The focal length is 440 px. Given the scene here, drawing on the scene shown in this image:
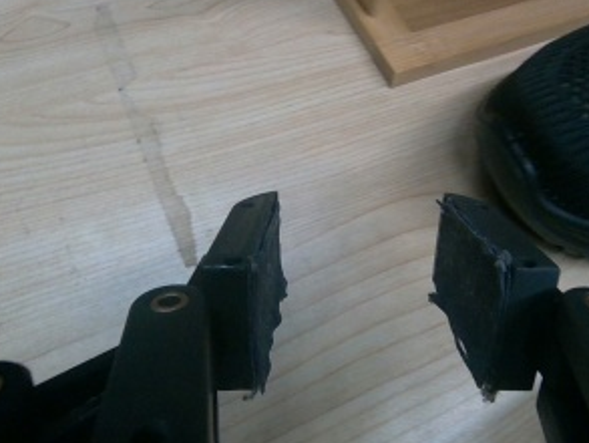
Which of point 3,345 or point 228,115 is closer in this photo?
point 3,345

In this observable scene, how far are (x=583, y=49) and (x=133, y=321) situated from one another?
164 millimetres

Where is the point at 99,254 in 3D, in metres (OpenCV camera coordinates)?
(-0.073, 0.013, 0.169)

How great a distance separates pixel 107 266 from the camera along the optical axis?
0.17 meters

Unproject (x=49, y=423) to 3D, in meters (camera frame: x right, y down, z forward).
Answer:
(-0.035, 0.029, 0.065)

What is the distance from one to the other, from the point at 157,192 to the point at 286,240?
0.185 ft

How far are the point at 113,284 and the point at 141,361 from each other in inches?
4.39

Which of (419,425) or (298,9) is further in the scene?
(298,9)

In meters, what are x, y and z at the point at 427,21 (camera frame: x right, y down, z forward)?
(0.067, -0.101, 0.214)

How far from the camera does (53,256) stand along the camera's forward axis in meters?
0.17

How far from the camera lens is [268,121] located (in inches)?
7.71

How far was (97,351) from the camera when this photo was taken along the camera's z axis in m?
0.15

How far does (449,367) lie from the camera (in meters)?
0.15

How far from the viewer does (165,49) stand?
0.21 metres

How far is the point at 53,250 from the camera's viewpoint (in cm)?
17.0

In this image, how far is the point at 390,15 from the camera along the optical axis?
0.692 ft

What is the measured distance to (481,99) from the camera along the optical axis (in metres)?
0.20

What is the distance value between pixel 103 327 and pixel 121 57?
0.13 m

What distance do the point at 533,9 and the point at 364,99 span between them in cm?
10.7

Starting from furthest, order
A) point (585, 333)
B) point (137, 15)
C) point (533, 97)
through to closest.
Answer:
point (137, 15) → point (533, 97) → point (585, 333)

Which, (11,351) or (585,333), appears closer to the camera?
(585,333)

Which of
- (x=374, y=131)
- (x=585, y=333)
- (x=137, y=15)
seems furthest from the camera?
(x=137, y=15)

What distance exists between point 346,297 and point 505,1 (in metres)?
0.18
